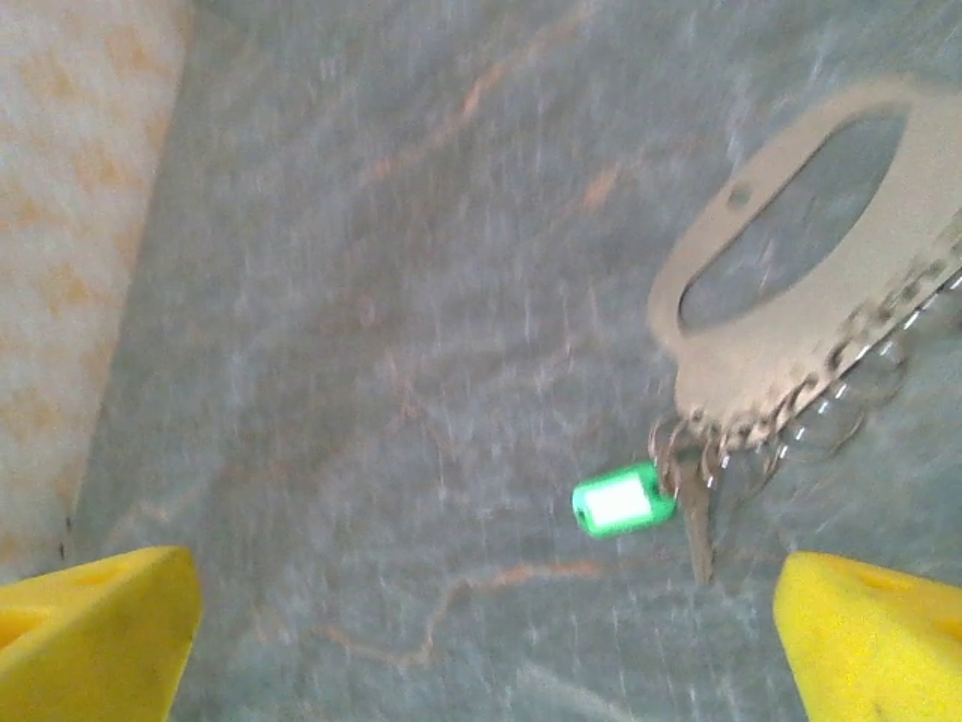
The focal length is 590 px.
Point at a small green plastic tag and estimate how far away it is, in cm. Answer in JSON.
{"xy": [624, 501], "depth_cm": 21.4}
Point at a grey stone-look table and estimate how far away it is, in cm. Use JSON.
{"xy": [378, 226], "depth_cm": 36.9}
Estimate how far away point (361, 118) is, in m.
0.404
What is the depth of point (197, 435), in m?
0.460
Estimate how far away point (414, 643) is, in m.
0.284
